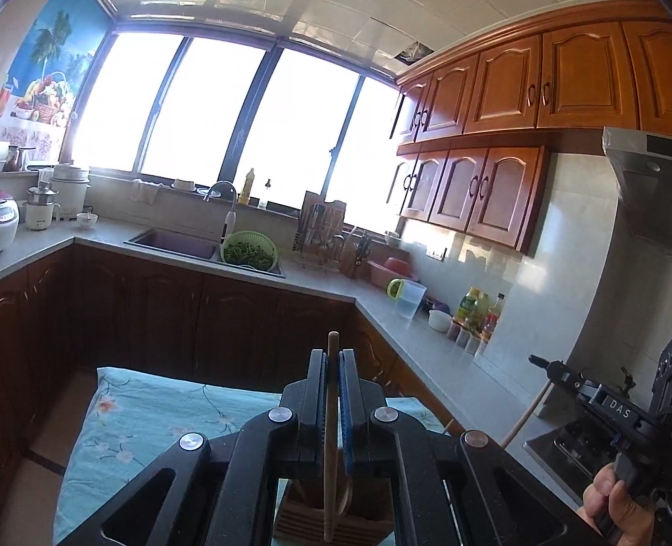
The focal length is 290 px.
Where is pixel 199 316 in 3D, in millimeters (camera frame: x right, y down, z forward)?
(-620, 195, 1206)

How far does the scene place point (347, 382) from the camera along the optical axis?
0.097 metres

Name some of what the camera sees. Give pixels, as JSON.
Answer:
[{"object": "wooden holder", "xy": [339, 523]}, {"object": "wooden utensil", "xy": [331, 434]}]

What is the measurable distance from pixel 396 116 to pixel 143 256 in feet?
5.723

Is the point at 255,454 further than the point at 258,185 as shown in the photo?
No

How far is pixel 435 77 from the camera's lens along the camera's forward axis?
1.356 metres

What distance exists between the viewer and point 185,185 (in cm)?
155.6

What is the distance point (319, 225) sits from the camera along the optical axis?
1648mm

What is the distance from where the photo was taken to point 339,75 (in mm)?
1749

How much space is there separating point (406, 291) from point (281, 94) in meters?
1.529

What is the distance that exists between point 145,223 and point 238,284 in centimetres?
84.7

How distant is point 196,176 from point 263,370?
1.297m

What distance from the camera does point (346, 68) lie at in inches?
68.04

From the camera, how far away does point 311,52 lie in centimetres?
161.0

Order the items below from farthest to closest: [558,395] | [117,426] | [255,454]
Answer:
[558,395]
[117,426]
[255,454]

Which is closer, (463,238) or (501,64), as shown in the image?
(501,64)

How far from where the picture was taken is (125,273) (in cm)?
103.5

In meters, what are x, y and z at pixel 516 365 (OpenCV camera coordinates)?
(0.642, 0.320, 0.842)
